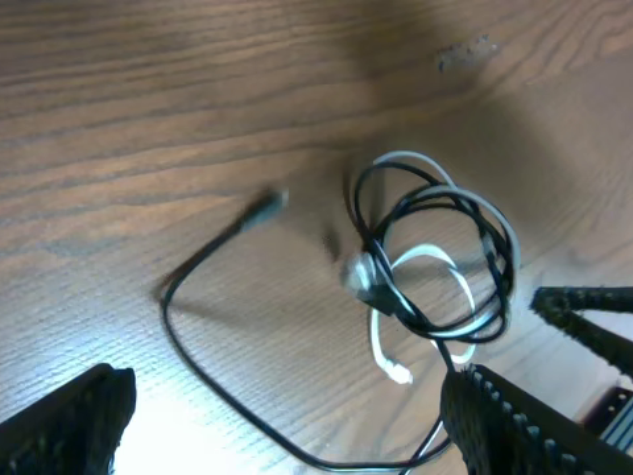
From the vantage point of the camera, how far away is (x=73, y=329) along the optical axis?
8.41 inches

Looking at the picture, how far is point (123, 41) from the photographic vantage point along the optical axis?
22.2 cm

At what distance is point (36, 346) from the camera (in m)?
0.205

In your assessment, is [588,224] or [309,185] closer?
[309,185]

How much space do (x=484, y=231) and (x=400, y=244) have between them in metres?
0.101

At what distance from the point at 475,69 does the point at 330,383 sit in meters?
0.289

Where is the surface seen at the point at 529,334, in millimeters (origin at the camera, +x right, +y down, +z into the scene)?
(212, 97, 440)

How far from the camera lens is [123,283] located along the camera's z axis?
8.92 inches

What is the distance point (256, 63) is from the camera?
0.265 metres

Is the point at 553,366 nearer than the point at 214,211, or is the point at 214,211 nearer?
the point at 214,211

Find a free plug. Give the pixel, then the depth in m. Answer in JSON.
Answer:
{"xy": [268, 202], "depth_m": 0.273}

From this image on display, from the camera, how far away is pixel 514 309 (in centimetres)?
42.4

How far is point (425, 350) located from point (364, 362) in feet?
0.211

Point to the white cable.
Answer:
[421, 253]

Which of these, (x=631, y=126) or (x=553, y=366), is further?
(x=631, y=126)

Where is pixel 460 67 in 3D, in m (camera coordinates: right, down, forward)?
(0.121, -0.143, 0.368)

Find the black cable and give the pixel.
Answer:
(212, 251)

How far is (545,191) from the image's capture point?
0.444m

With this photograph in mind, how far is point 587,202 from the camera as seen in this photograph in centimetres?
49.1

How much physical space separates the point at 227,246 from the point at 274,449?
140 mm
